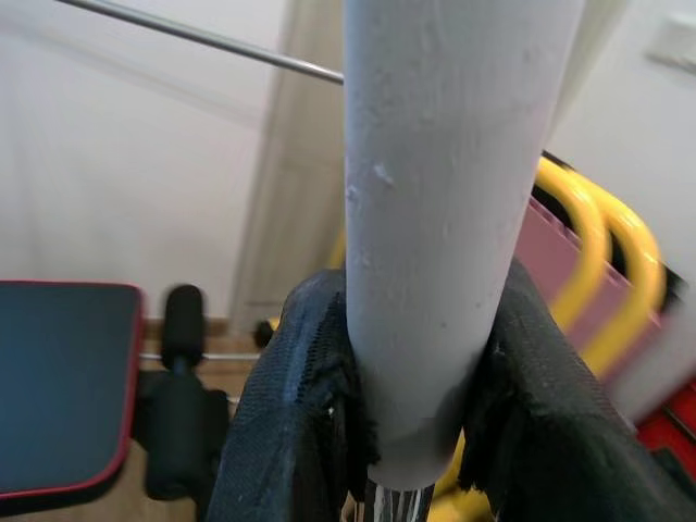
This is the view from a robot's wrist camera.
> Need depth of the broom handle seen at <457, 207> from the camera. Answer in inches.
2.2 in or so.
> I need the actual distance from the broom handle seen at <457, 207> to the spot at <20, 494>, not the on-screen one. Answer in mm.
I'd say 510 mm.
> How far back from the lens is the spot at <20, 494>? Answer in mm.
It's about 397 mm away.
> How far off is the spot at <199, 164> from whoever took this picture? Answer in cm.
Approximately 82.6 cm.
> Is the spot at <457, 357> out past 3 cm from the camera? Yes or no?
Yes
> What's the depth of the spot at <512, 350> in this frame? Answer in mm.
I'd estimate 64 mm.
